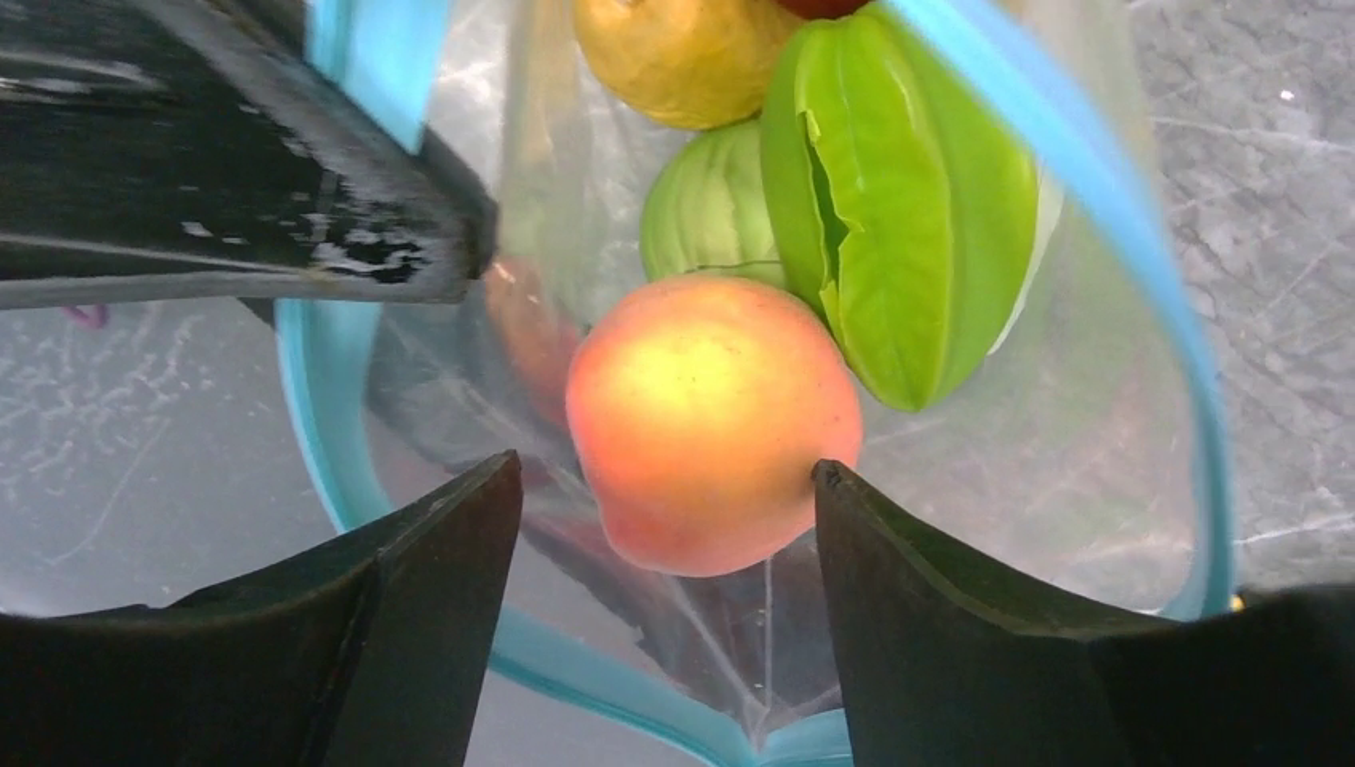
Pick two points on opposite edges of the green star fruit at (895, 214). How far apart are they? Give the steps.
Actual span ≈ 8.0 cm
Edges: (771, 83), (1004, 328)
Apparent span = √((1004 − 771)² + (328 − 83)²) = 338 px
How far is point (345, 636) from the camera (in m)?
0.074
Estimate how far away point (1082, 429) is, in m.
0.299
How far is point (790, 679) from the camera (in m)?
0.377
